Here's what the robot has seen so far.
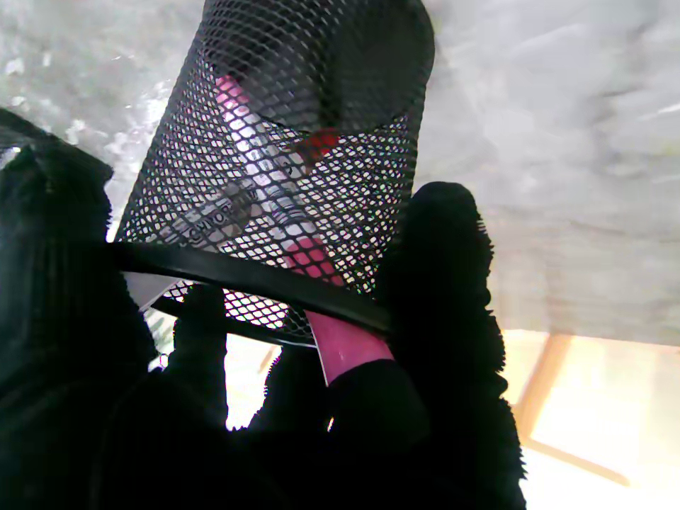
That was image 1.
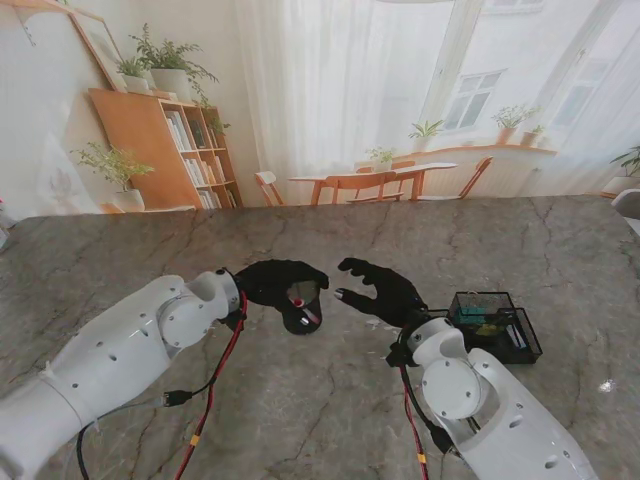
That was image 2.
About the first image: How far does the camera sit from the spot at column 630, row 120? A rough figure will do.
6 in

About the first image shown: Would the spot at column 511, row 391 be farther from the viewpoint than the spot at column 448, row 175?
yes

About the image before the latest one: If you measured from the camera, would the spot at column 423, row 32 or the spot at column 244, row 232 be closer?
the spot at column 244, row 232

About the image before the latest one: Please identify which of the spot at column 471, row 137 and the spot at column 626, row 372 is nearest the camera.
the spot at column 471, row 137

